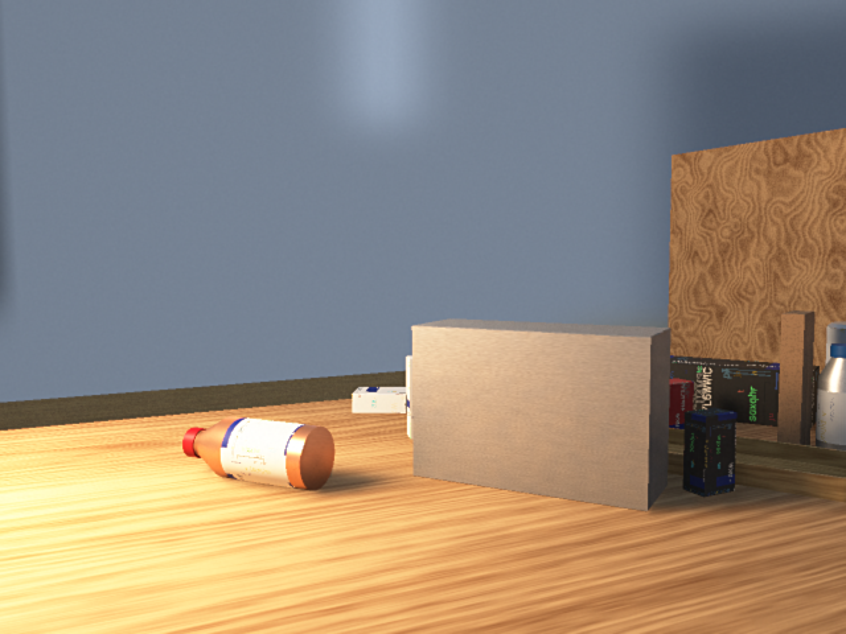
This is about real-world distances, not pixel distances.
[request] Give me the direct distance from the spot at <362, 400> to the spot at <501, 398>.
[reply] About 38.0 centimetres
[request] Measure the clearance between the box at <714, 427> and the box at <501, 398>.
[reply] About 1.5 centimetres
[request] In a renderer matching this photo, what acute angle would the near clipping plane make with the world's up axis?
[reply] About 5 deg
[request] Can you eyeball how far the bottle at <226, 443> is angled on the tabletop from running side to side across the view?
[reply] About 26 deg
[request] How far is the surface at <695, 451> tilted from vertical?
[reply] About 0 deg
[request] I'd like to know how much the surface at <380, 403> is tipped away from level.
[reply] About 90 deg
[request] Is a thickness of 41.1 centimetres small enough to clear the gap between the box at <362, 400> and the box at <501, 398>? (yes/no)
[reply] No
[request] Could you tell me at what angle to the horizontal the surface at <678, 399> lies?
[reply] About 90 deg
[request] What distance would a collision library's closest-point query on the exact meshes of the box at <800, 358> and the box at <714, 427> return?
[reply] About 15.7 centimetres
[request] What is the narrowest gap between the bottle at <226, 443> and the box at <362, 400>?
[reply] About 27.9 centimetres
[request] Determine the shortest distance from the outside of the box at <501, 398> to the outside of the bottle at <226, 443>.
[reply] About 7.6 centimetres
